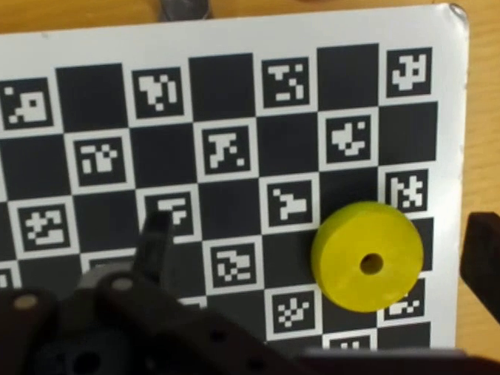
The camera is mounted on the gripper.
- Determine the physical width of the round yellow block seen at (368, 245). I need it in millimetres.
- Best guess: 36 mm.
